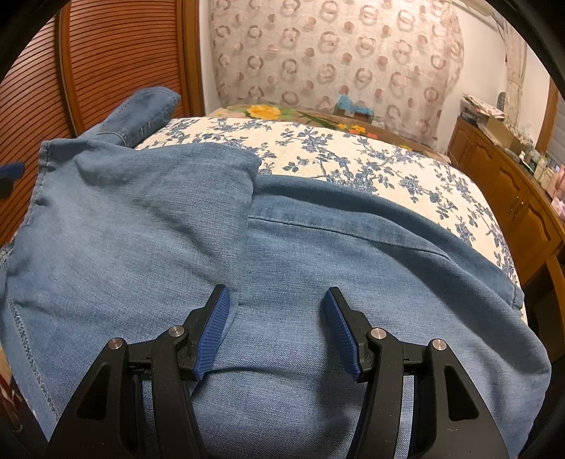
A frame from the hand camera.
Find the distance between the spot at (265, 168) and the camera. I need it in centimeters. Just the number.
21.8

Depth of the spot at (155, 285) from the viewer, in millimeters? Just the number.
106

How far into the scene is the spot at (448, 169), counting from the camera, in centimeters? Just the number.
24.6

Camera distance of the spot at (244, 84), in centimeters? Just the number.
165.9

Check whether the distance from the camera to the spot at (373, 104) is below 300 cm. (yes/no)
Yes.

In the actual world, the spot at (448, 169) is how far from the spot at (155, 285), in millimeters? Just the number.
382

